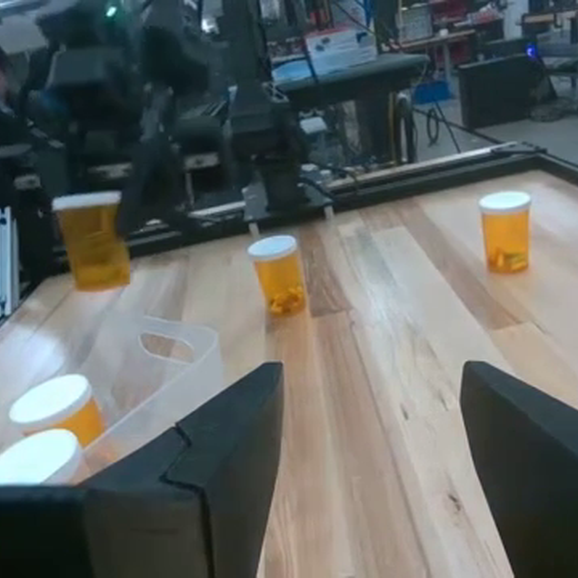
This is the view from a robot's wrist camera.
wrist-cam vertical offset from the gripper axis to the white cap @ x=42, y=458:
down by 4.3in
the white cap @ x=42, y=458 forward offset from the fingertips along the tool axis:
4.5in
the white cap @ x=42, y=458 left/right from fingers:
left by 5.9in
